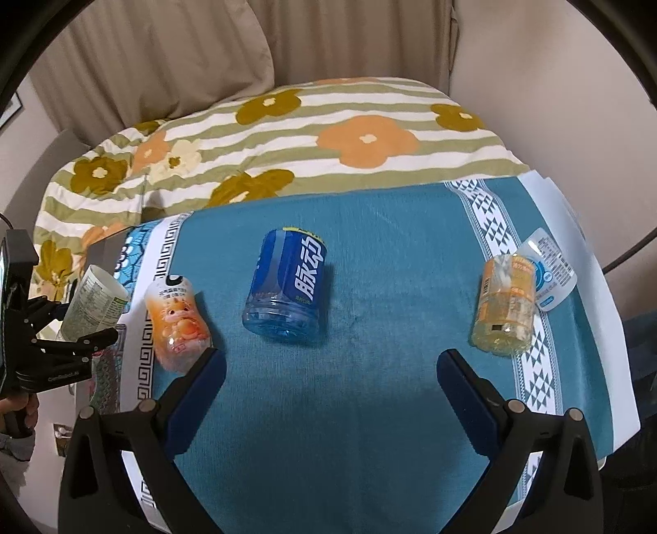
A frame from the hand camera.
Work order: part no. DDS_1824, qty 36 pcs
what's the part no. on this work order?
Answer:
DDS_1824
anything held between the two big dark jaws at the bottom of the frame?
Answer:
No, the jaws are open with nothing between them.
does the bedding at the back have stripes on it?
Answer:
yes, it does
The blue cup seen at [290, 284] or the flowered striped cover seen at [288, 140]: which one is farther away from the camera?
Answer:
flowered striped cover
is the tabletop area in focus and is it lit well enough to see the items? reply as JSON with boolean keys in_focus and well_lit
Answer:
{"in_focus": true, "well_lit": true}
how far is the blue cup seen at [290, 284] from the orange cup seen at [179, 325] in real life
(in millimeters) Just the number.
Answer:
108
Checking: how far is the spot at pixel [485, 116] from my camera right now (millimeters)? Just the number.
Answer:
777
